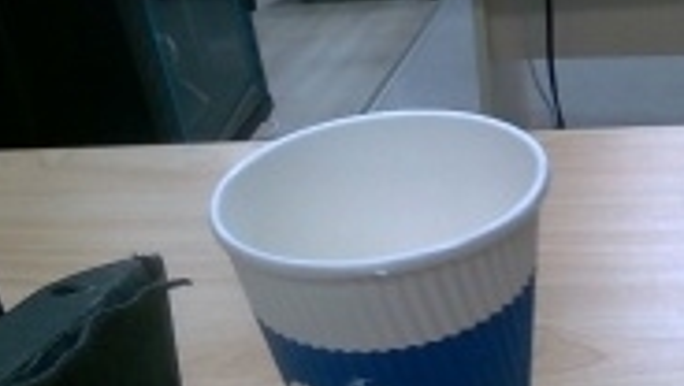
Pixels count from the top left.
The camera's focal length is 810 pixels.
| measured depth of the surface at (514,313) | 0.18 m. |
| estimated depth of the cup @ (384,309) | 0.16 m. |
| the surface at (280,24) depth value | 3.26 m. |
